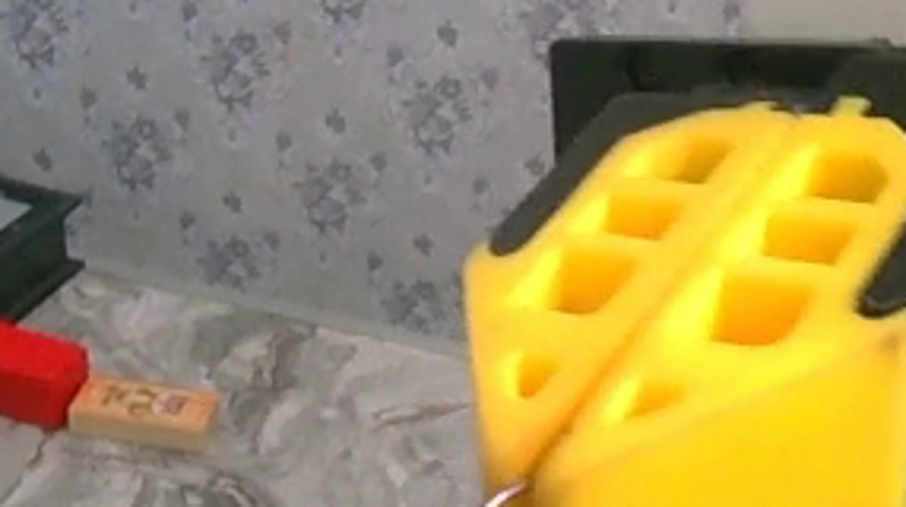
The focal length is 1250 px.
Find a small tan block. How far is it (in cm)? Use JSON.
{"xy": [144, 407], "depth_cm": 56.6}
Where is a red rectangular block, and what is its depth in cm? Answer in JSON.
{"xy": [7, 369], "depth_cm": 54.9}
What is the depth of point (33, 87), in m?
0.713
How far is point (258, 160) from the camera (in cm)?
72.0
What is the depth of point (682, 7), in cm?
64.9
